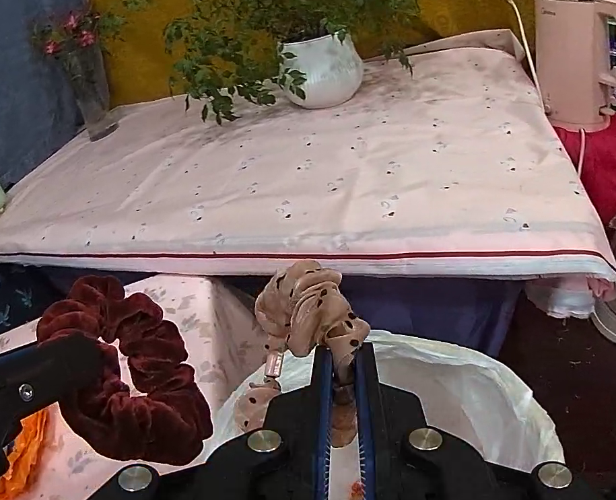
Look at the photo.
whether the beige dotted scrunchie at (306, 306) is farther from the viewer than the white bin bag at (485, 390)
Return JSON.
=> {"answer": false}
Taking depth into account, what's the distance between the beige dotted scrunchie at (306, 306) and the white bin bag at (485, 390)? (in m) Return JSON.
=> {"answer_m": 0.230}
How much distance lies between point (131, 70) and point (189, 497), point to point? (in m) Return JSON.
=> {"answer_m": 1.348}
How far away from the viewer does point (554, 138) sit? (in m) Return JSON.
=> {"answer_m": 0.480}
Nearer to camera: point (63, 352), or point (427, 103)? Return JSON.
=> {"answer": "point (63, 352)"}
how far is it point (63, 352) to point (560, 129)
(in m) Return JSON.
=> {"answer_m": 0.743}
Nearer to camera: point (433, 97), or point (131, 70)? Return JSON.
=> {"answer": "point (433, 97)"}
